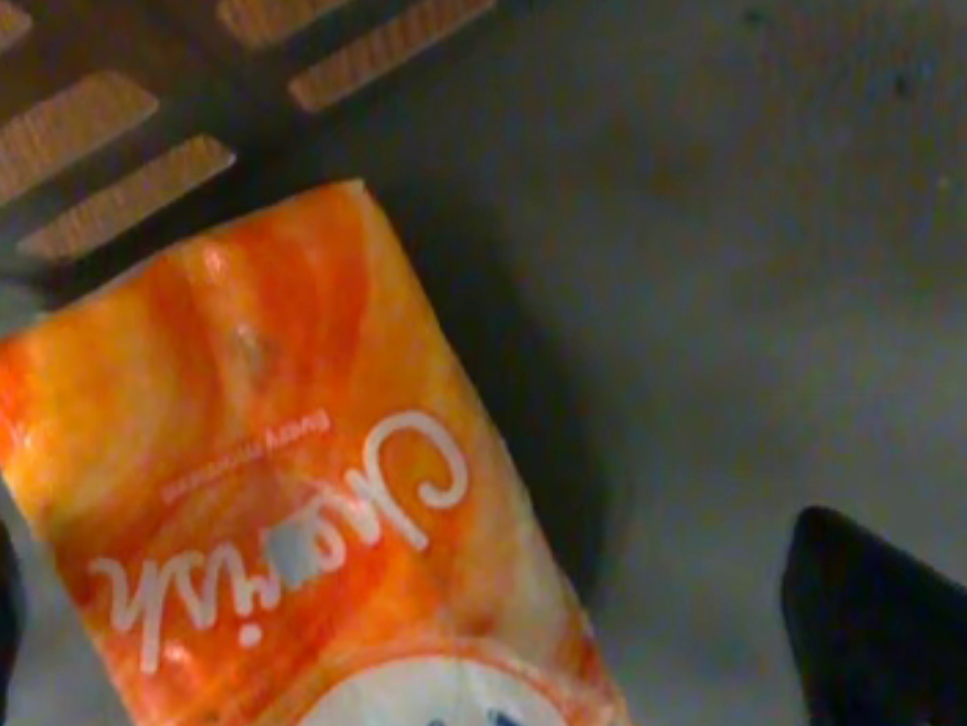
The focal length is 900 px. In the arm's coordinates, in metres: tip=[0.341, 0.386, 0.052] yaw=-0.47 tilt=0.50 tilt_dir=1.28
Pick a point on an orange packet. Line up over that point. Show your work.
Orange packet: pixel (273, 468)
Going straight down, the gripper lands at: (400, 562)
Error right in the image ≈ -0.013 m
Error up in the image ≈ 0.012 m
Image right, in the arm's axes = (cos(yaw), sin(yaw)) = (cos(-0.47), sin(-0.47)) = (0.892, -0.453)
Image up, in the arm's axes = (-sin(yaw), cos(yaw)) = (0.453, 0.892)
Move = error right * image right + error up * image up = -0.013 * (0.892, -0.453) + 0.012 * (0.453, 0.892) = (-0.006, 0.017) m
New position = tip + move = (0.341, 0.386) + (-0.006, 0.017) = (0.335, 0.403) m
Length of the move = sqrt((-0.006)^2 + 0.017^2) = 0.018 m
Lined up before the move (within 0.02 m)? 0.018 < 0.02, so yes
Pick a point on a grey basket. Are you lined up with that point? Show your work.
Grey basket: pixel (902, 163)
Going straight down, the gripper lands at: (400, 562)
Error right in the image ≈ 0.063 m
Error up in the image ≈ 0.046 m
Image right, in the arm's axes = (cos(yaw), sin(yaw)) = (cos(-0.47), sin(-0.47)) = (0.892, -0.453)
Image up, in the arm's axes = (-sin(yaw), cos(yaw)) = (0.453, 0.892)
Move = error right * image right + error up * image up = 0.063 * (0.892, -0.453) + 0.046 * (0.453, 0.892) = (0.077, 0.012) m
New position = tip + move = (0.341, 0.386) + (0.077, 0.012) = (0.418, 0.398) m
Length of the move = sqrt(0.077^2 + 0.012^2) = 0.078 m
Lined up (within 0.02 m)? 0.078 >= 0.02, so no
